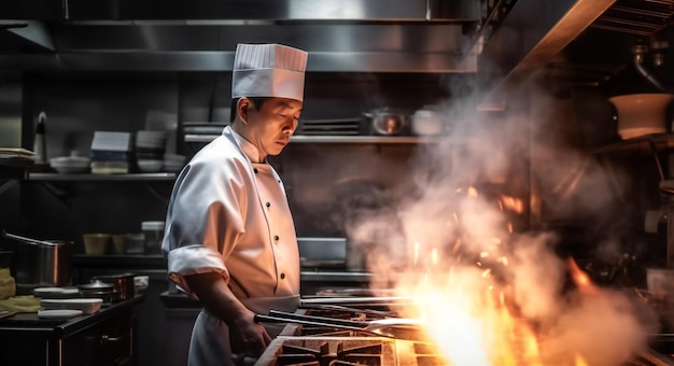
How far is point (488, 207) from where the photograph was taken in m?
4.86

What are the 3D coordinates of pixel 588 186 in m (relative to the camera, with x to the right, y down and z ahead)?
(1.50, 0.02, 4.05)

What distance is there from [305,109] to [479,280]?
237 cm

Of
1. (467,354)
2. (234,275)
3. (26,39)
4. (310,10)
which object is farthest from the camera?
(26,39)

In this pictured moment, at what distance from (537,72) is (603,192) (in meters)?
0.83

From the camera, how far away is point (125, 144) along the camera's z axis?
15.7 ft

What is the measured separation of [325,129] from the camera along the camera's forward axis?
4629 mm

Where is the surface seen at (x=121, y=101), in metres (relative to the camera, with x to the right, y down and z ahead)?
(-1.65, -0.62, 5.19)

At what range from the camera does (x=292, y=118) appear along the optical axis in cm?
240

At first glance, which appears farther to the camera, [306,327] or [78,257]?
[78,257]

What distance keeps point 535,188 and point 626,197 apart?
56cm

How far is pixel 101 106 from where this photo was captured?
520 cm

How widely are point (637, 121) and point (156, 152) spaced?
3164 mm

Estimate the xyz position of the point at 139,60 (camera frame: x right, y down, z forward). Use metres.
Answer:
(-1.39, -0.86, 4.79)

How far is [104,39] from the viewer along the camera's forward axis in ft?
16.0

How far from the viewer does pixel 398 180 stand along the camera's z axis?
199 inches

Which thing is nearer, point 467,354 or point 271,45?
point 467,354

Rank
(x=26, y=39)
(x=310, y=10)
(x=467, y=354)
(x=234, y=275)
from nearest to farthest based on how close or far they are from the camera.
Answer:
1. (x=467, y=354)
2. (x=234, y=275)
3. (x=310, y=10)
4. (x=26, y=39)

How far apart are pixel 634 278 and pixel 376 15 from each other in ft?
5.98

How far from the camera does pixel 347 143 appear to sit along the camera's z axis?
195 inches

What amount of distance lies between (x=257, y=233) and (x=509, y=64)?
1157mm

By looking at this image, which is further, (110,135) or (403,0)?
(110,135)

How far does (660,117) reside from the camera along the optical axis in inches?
122
